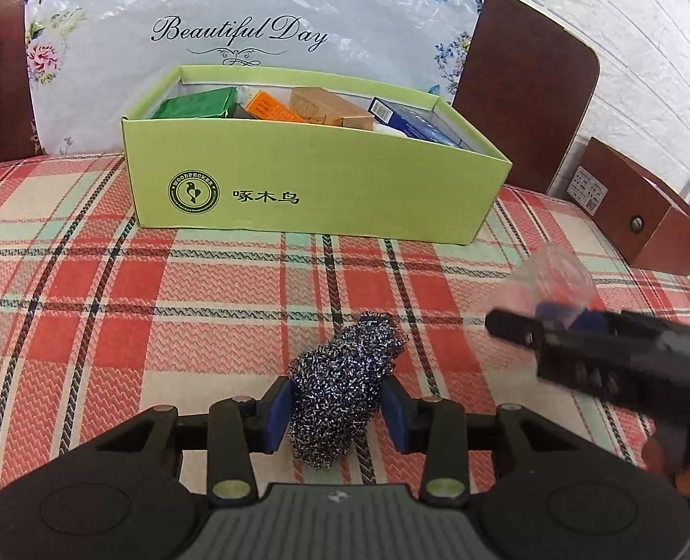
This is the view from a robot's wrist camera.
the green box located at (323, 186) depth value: 239 mm
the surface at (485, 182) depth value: 254 mm
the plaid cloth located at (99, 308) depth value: 183 mm
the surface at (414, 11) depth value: 284 mm
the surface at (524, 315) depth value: 175 mm
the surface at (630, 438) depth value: 197 mm
